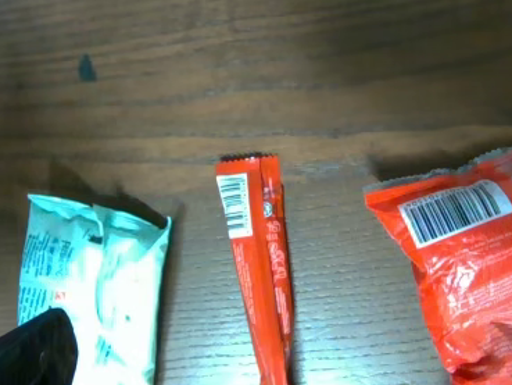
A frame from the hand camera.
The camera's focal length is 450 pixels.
1. If the camera image is displayed rotated a half-turn, which side, left or right, would the pale green packet at (95, 249) be on relative to the red packet at (249, 175)?
right
2. To wedge a folded napkin into the gap between the red packet at (249, 175) and the pale green packet at (95, 249), which side of the red packet at (249, 175) should it go against, from the camera's view: left or right?
left
